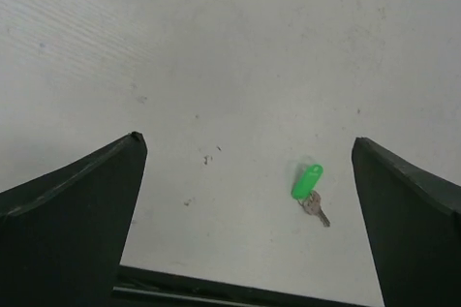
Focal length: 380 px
The approach depth from the fingertips to the silver key at <312, 204> is about 98 mm.
In this image, the silver key at <312, 204> sits on the gripper's right.
